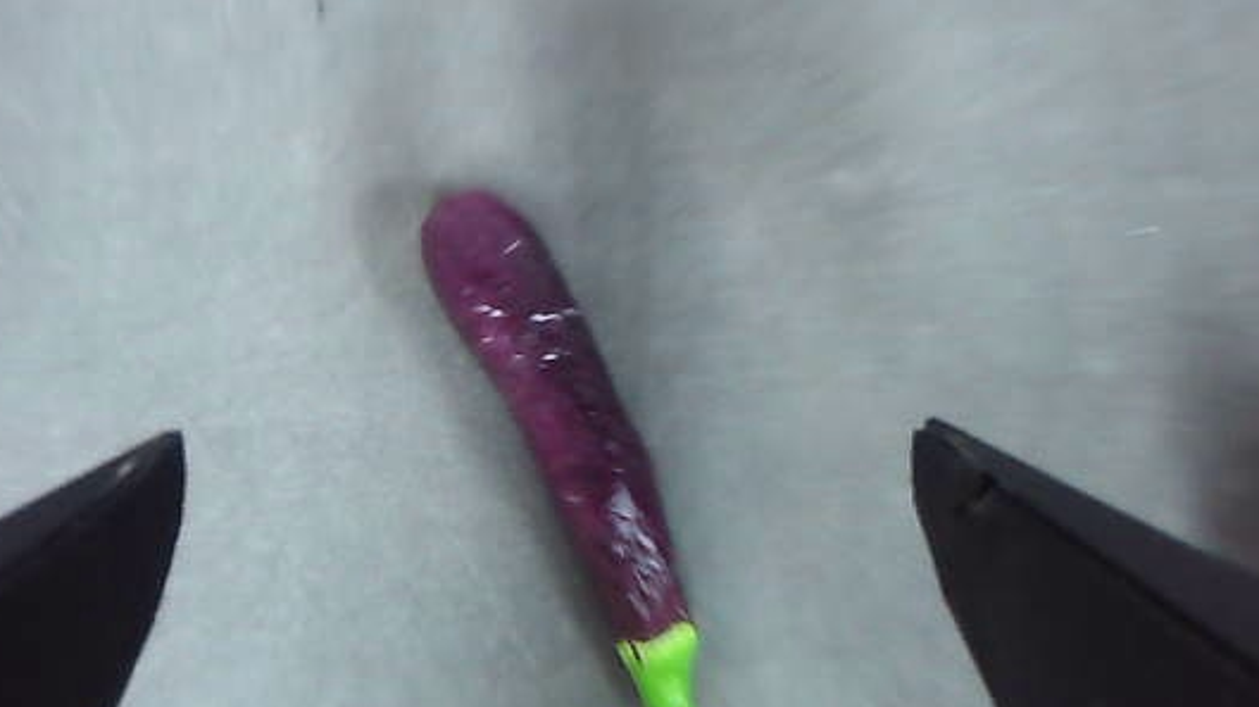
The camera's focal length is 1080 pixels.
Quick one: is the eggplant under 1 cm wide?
No.

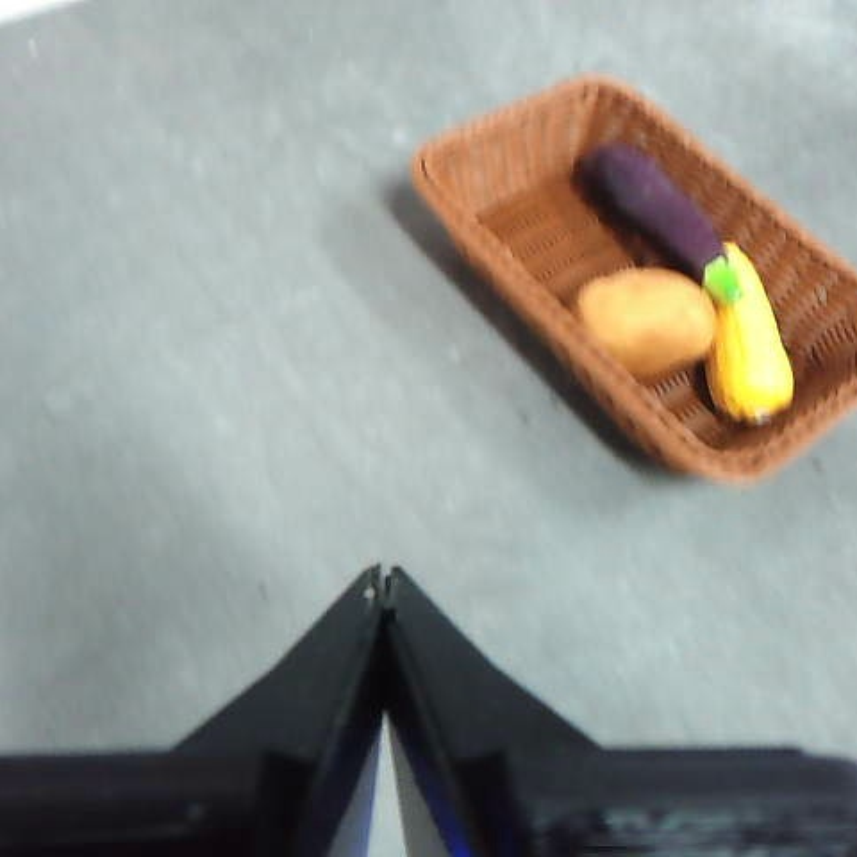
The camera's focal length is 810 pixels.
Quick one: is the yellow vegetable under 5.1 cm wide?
Yes.

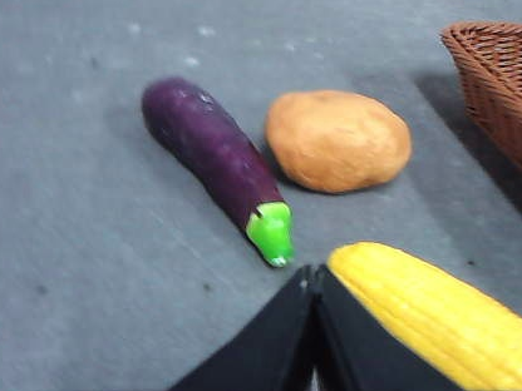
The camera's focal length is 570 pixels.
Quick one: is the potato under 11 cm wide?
Yes.

